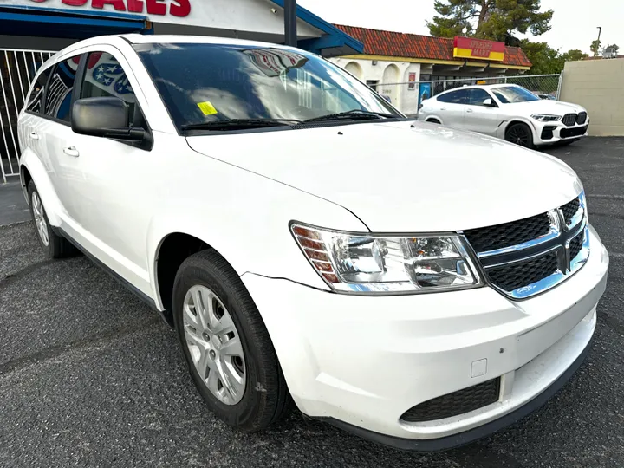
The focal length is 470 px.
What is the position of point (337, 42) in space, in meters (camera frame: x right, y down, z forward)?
(0.59, -4.41, 10.92)

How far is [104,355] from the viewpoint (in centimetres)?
271

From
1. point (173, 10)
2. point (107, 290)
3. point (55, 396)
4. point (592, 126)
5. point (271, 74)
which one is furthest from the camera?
point (592, 126)

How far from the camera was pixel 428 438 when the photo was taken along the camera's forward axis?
1540mm

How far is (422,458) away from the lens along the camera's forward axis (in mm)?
1931

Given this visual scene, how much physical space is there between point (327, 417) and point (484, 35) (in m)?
49.8

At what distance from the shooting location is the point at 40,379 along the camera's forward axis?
8.19ft

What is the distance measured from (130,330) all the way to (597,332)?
285cm

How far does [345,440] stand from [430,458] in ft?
1.16

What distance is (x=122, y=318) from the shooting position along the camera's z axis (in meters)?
3.15

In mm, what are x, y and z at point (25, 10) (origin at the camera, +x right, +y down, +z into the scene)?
(-4645, -3619, 7680)

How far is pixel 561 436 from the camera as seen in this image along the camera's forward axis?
2.01 m

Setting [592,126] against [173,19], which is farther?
[592,126]

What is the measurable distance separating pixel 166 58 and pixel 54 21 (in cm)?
674

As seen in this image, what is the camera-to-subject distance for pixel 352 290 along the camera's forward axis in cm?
152

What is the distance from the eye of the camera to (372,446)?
1.99m

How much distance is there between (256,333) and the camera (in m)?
1.69

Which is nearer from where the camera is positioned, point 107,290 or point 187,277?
point 187,277

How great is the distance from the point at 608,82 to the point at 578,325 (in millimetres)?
14812

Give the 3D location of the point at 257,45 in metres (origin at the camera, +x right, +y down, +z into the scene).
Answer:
(-0.36, -1.26, 3.18)

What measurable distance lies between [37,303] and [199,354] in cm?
193

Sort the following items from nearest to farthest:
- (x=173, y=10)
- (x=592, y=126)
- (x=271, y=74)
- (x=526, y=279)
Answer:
(x=526, y=279) → (x=271, y=74) → (x=173, y=10) → (x=592, y=126)

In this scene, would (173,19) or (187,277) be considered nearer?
(187,277)
